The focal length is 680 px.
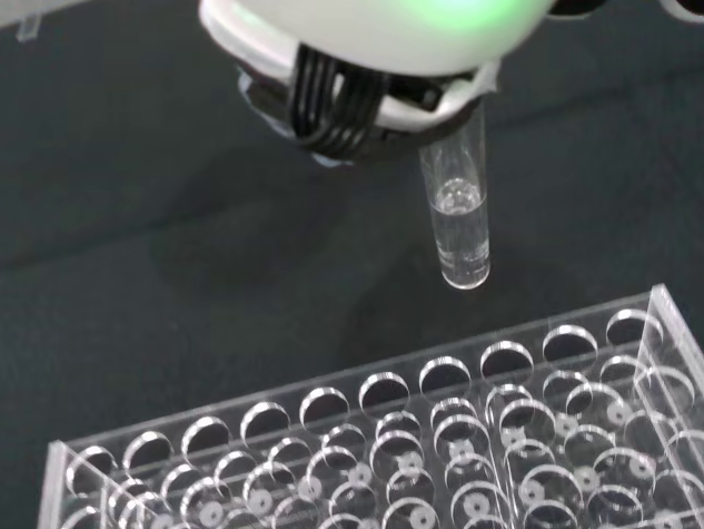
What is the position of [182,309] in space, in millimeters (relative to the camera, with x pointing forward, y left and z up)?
(398, 99, -26)

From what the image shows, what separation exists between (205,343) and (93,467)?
10.9 cm

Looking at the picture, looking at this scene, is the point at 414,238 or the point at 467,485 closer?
the point at 467,485

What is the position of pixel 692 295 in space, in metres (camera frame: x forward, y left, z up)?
(0.334, -0.166, -0.015)

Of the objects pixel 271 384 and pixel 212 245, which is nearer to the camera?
pixel 271 384

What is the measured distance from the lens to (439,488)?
295 mm

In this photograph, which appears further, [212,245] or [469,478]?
[212,245]

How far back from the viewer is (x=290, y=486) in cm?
30.8

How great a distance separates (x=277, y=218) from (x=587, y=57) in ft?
0.763

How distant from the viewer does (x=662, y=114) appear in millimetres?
410

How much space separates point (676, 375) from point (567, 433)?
0.059m

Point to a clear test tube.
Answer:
(460, 208)

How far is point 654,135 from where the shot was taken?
0.401 m

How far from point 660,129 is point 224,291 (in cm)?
27.4

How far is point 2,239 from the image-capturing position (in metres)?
0.469

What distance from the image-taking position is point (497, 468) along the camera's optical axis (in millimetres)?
294

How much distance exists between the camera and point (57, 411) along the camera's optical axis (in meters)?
0.373

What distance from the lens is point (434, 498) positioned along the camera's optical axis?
0.294 meters
